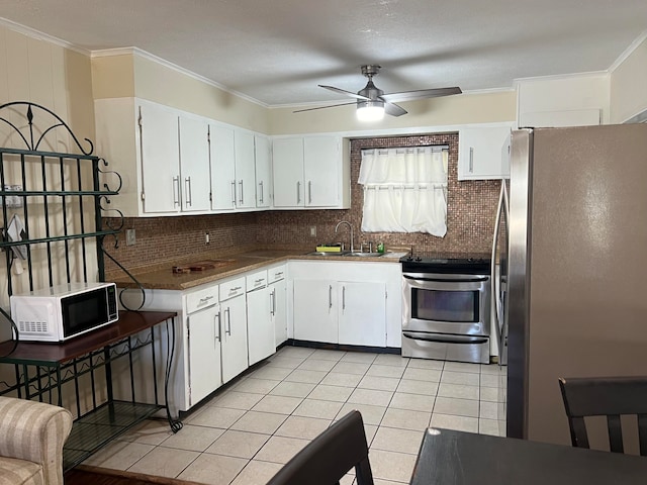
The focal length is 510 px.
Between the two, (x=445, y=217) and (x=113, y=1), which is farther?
(x=445, y=217)

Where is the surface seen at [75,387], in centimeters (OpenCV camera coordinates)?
(-151, 89, 314)

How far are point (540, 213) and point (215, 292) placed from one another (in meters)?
2.19

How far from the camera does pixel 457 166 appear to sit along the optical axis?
15.8 feet

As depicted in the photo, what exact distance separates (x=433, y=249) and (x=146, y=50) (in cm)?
312

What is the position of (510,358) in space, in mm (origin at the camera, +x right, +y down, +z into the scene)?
(906, 562, 2498)

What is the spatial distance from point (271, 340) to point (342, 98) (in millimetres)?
2266

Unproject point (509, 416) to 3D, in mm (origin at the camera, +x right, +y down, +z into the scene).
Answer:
(898, 845, 2490)

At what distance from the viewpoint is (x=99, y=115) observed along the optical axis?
3.29 metres

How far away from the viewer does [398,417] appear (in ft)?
10.9

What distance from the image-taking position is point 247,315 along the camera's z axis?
4012 mm

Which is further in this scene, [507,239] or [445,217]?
[445,217]

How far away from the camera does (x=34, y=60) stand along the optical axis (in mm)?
2869

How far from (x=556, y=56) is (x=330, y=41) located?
160 centimetres

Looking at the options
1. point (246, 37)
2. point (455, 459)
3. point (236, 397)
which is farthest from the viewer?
point (236, 397)

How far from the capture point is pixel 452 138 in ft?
15.9

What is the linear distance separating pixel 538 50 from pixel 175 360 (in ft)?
10.1

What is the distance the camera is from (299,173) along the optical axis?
5012 mm

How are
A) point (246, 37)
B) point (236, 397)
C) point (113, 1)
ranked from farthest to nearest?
point (236, 397), point (246, 37), point (113, 1)

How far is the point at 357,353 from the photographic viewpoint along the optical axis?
4730mm

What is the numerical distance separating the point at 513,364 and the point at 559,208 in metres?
0.77

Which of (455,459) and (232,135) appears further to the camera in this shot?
(232,135)

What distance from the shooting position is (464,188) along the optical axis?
15.9ft
